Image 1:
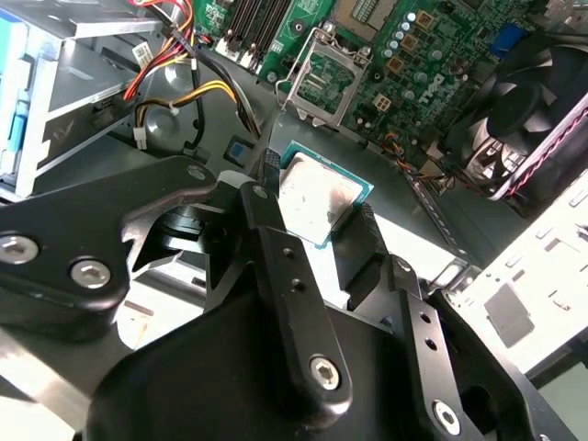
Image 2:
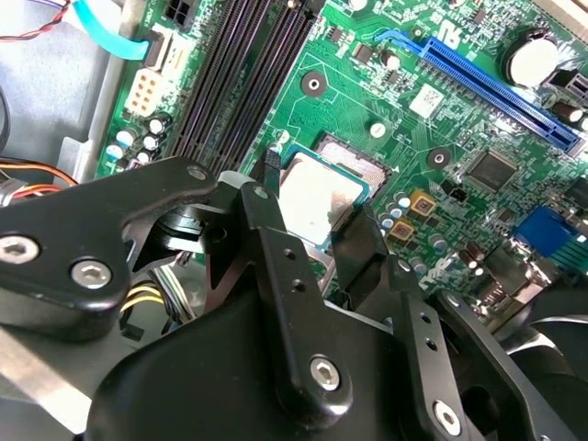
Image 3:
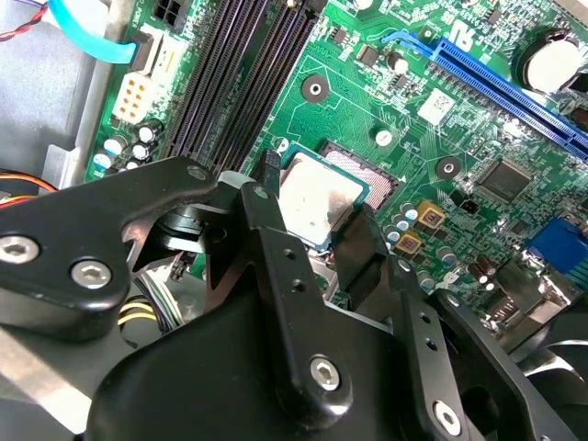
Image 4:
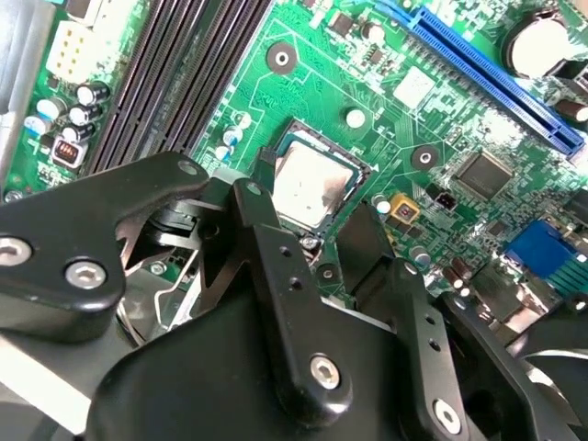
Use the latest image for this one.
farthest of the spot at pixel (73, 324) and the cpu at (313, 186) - The cpu at (313, 186)
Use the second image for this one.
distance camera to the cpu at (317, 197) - 15 centimetres
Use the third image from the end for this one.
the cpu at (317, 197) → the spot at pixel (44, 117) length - 16 centimetres
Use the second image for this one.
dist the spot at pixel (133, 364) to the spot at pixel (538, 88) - 20 centimetres
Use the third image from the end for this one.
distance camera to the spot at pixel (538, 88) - 17 centimetres
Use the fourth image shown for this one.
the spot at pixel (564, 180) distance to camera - 17 centimetres
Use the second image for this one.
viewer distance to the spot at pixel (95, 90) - 19 centimetres
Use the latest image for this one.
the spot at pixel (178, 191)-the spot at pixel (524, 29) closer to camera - The spot at pixel (178, 191)
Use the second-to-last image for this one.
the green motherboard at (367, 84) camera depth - 16 centimetres
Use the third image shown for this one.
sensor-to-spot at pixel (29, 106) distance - 18 centimetres
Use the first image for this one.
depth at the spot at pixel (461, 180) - 23 centimetres
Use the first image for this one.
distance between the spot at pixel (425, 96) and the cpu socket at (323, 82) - 9 centimetres
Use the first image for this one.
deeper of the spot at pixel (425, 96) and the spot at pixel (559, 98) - The spot at pixel (425, 96)
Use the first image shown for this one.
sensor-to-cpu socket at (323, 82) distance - 30 centimetres
